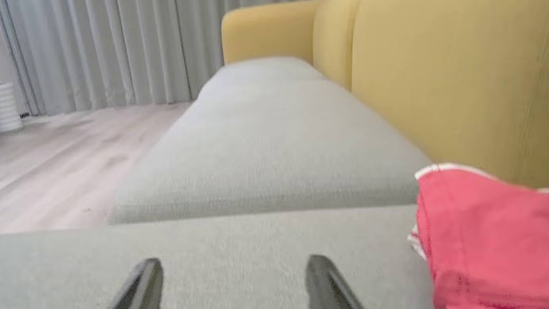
- estimated depth of point x=19, y=61: 358 cm.
- farthest of point x=47, y=289 and point x=96, y=94: Point x=96, y=94.
- point x=282, y=62 → point x=19, y=61 length: 271 cm.
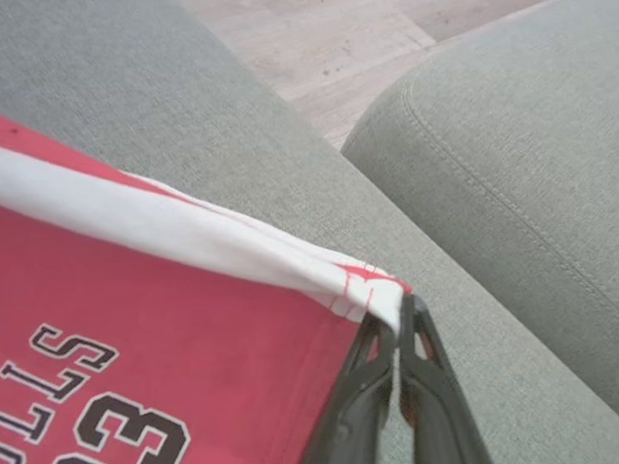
- estimated depth of point x=195, y=111: 26 cm.
- farthest of point x=508, y=416 and point x=593, y=211: Point x=593, y=211.
- point x=444, y=153 → point x=593, y=211 length: 13 cm.
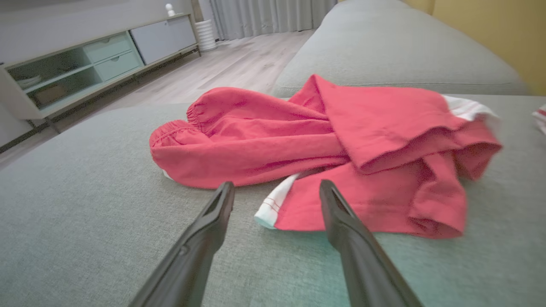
- estimated depth of point x=232, y=101: 24 cm.
- farthest of point x=408, y=218 and point x=337, y=110: Point x=337, y=110.
- point x=232, y=101 → point x=307, y=205 length: 15 cm.
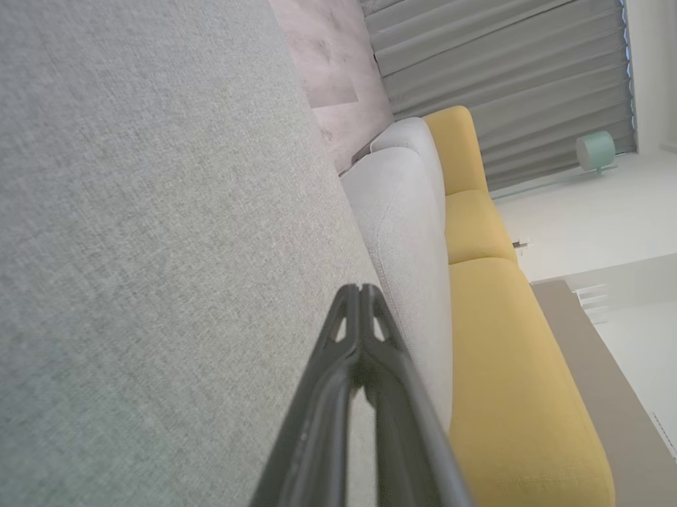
- estimated depth of point x=513, y=240: 240 cm.
- farthest of point x=80, y=187 and point x=486, y=162: Point x=486, y=162.
- point x=513, y=240 → point x=598, y=22 length: 210 cm.
